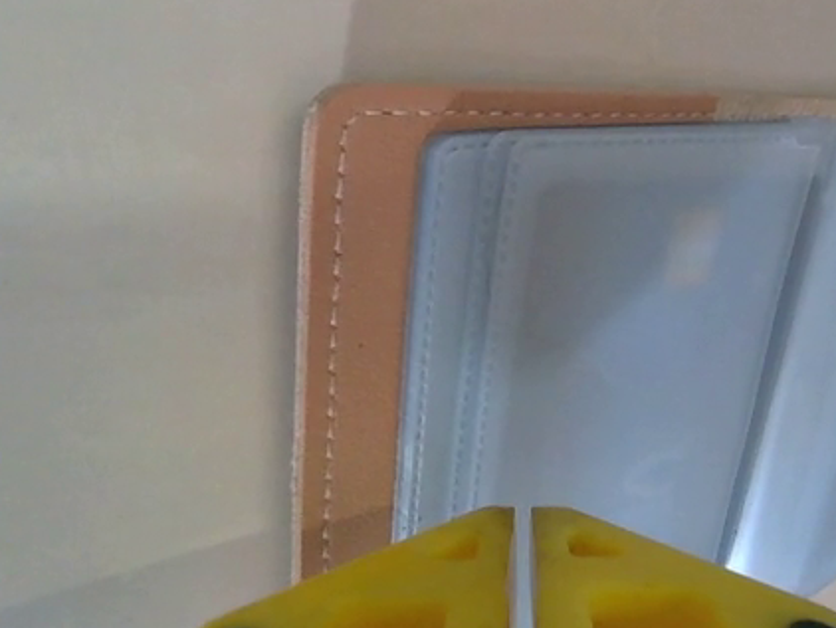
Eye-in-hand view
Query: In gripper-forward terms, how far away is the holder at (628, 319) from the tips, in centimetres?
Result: 2.3 centimetres
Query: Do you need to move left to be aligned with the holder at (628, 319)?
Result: no
